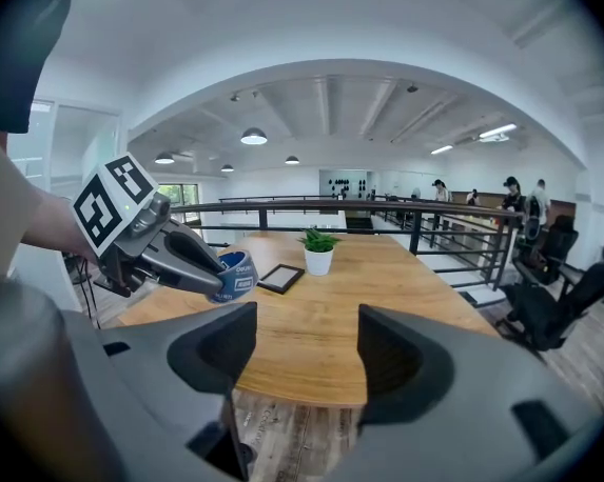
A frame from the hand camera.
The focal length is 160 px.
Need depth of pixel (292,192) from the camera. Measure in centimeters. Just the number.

645

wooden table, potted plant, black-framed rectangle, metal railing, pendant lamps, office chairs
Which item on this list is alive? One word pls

Plant

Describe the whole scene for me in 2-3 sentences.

A wooden table stands beside a dark metal railing in a bright, white-walled indoor space with pendant lamps overhead. A potted plant and a dark-framed flat object sit on the table, while a gripper with black-and-white markers holds a blue ring-shaped object at the left. A few people and black office chairs are visible in the background on the right.

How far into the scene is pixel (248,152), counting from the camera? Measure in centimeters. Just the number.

576

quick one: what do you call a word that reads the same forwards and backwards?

It's called a palindrome.

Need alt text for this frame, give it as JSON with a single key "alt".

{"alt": "Wide-angle gripper view of a wooden table by a railing, with a second gripper holding a blue ring-shaped object"}

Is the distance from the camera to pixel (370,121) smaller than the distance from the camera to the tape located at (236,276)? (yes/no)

no

